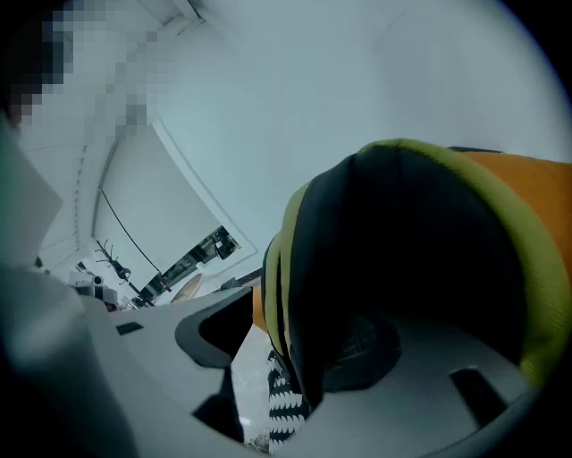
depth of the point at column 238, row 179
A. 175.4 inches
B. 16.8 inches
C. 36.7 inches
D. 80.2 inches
C

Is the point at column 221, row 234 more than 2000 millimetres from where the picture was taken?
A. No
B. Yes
A

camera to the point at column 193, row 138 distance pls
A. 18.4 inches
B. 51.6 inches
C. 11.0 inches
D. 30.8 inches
D

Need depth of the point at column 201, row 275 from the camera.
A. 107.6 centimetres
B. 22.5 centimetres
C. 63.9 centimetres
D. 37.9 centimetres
A

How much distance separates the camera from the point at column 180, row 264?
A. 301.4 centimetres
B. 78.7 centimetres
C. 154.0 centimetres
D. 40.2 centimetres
C

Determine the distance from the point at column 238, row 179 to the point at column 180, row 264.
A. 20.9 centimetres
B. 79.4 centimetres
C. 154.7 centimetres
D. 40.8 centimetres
C

